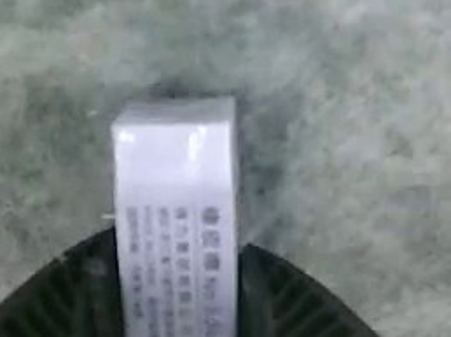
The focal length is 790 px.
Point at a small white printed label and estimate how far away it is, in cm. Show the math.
Pixel: (173, 177)
Opposite edges: (124, 312), (234, 309)
Size in pixels = √((234 − 124)² + (312 − 309)²) = 110 px
Physical size ≈ 1.6 cm
Depth = focal length × physical size ÷ size in pixels = 790 × 1.6 ÷ 110 = 11.5 cm
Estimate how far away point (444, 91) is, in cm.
12.4
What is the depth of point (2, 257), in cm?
12.7
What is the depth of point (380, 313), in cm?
13.4
